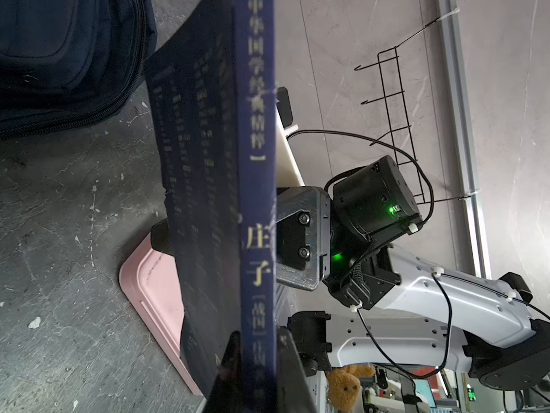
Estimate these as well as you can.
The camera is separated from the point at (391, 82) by 64.1cm.
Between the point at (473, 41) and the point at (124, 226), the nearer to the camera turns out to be the point at (124, 226).
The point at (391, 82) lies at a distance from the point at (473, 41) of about 17.2cm.
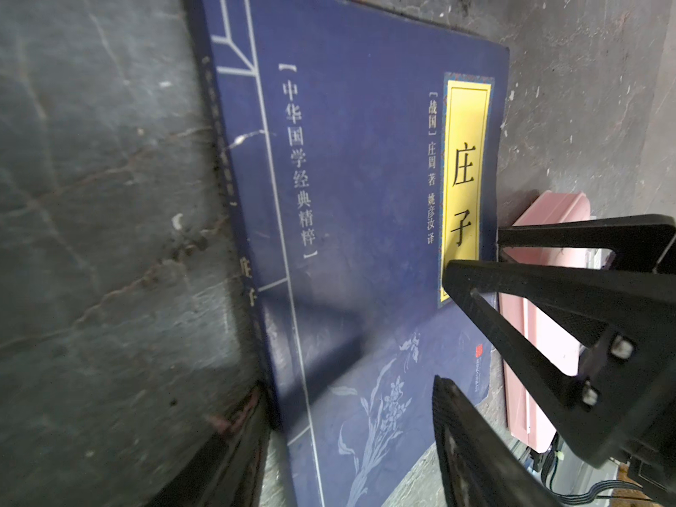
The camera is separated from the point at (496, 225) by 15.9cm.
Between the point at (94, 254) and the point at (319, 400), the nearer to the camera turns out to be the point at (94, 254).
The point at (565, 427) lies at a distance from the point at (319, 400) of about 8.9cm.
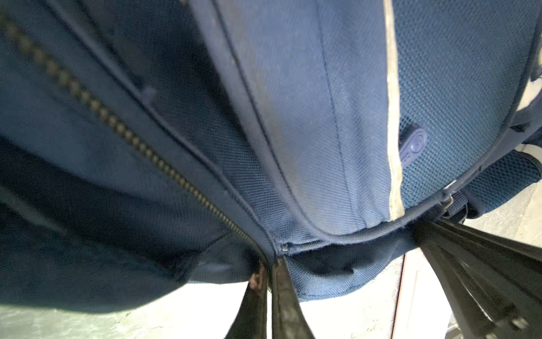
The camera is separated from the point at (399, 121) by 7.5cm.
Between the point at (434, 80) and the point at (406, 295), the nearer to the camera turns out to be the point at (434, 80).
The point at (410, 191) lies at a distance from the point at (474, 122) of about 3.9cm.
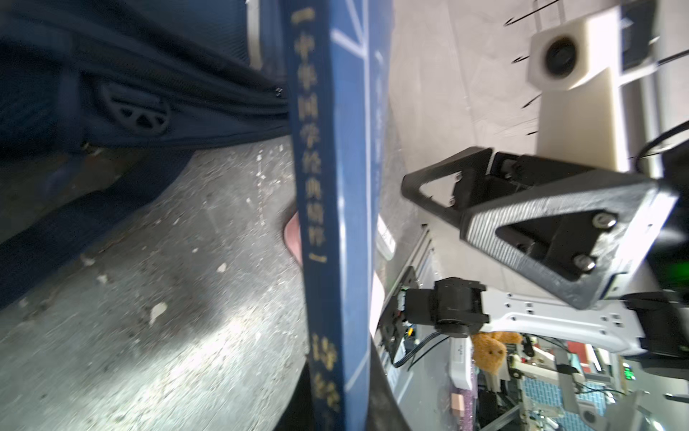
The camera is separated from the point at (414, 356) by 48.3cm.
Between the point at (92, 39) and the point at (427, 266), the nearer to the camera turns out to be the point at (92, 39).
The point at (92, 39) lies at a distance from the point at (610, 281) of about 28.4cm.
